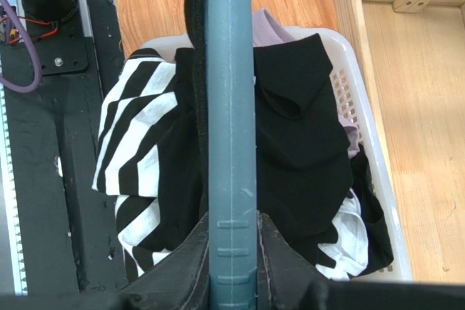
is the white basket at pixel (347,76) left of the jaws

nope

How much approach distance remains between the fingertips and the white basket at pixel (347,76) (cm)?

The white basket at pixel (347,76) lies ahead of the gripper tips, along the gripper axis, by 31.8 cm.

